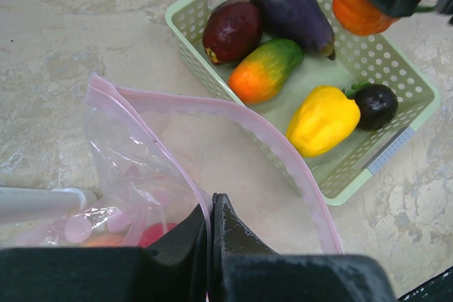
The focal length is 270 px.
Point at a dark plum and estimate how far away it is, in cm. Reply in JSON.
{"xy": [375, 106], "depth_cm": 34.5}
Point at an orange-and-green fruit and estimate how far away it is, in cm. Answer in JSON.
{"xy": [266, 69], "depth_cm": 33.6}
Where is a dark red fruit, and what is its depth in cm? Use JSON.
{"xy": [232, 30], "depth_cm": 33.1}
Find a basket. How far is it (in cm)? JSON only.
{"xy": [343, 195], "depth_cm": 29.0}
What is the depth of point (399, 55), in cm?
33.5
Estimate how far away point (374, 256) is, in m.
0.37
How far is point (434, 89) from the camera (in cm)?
33.2
